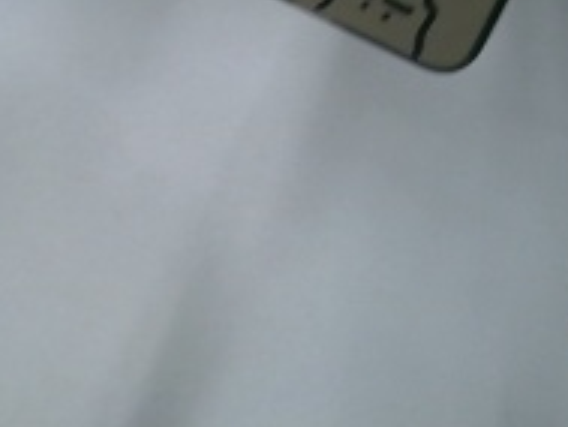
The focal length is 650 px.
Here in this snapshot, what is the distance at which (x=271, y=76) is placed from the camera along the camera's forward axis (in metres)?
0.248

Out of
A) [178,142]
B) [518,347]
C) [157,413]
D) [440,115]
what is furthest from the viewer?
[440,115]

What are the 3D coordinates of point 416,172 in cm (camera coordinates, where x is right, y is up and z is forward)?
(4.4, 1.4, 23.2)

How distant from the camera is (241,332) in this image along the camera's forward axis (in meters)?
0.192

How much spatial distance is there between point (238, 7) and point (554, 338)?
0.547ft

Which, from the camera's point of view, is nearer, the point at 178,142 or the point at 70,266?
the point at 70,266

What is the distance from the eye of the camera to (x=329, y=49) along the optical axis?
0.852ft

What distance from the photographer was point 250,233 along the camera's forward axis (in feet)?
0.689

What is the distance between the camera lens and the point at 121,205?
208 mm

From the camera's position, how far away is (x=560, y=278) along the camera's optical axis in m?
0.217

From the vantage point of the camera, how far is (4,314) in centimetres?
18.3

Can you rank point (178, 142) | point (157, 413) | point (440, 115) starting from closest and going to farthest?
1. point (157, 413)
2. point (178, 142)
3. point (440, 115)

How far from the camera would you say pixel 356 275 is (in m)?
0.208

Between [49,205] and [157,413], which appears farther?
[49,205]

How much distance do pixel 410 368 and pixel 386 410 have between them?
0.015 m

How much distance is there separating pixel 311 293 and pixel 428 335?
0.035m

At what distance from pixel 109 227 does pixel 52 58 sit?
0.262ft

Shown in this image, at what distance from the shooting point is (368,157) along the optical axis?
0.233 metres

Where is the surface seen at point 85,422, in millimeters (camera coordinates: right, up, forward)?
(-53, -55, 171)

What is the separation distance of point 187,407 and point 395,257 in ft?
0.262

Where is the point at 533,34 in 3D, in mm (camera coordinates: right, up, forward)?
(101, 74, 279)

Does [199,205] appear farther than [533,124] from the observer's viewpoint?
No

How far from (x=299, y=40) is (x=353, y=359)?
13.0 cm
